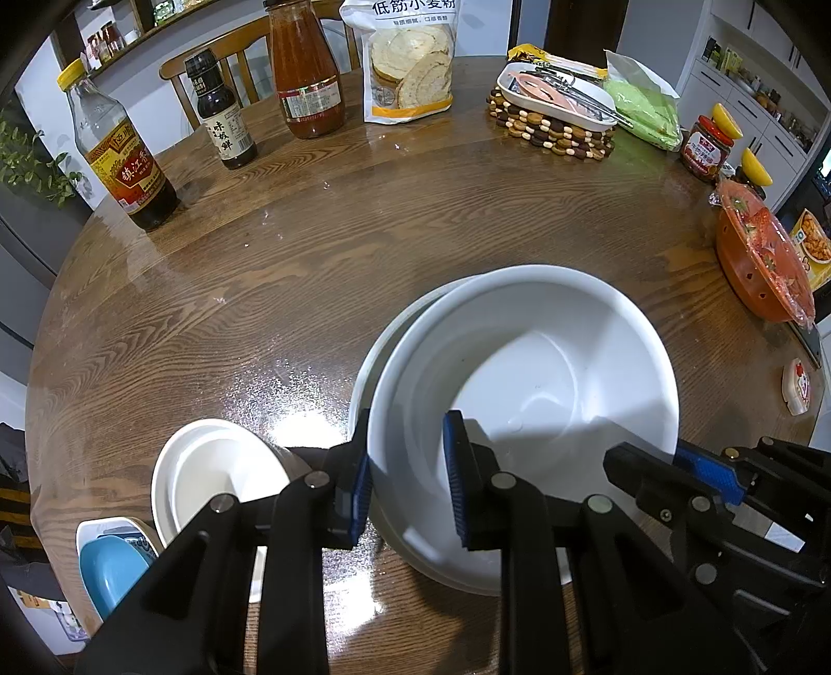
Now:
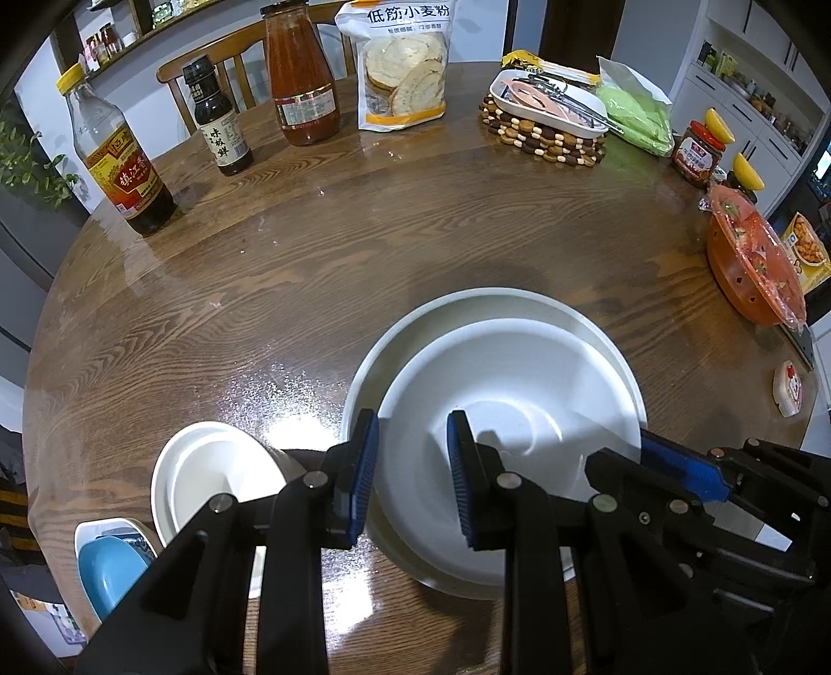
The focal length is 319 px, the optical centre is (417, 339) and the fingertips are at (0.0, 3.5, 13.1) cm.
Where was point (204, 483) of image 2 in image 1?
[206, 481]
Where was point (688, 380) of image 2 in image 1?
[699, 377]
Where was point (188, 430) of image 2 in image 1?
[190, 427]
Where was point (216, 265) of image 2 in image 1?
[219, 259]
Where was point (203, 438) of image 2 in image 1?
[205, 436]
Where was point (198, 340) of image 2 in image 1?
[201, 336]
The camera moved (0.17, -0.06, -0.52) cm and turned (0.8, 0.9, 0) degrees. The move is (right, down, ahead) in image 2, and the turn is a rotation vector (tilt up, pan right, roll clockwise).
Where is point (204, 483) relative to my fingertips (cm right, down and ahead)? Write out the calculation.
Match in image 1: (206, 481)
Lens distortion: too large to triangulate
Depth by eye ≈ 13.4 cm
Right of the camera ≈ -11.7 cm
Down from the camera ≈ 7.9 cm
From the fingertips = (right, down, depth) - fingertips = (-11.7, 7.9, 13.4) - (0.0, 3.5, 13.1) = (-11.7, 4.4, 0.3) cm
Between the fingers? no
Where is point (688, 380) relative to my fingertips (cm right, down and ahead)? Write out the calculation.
Match in image 1: (699, 377)
Lens distortion: too large to triangulate
Depth by eye ≈ 18.4 cm
Right of the camera ≈ 21.7 cm
Down from the camera ≈ 3.3 cm
From the fingertips = (right, down, depth) - fingertips = (21.7, 3.3, 18.4) - (0.0, 3.5, 13.1) = (21.7, -0.2, 5.3) cm
Between the fingers? no
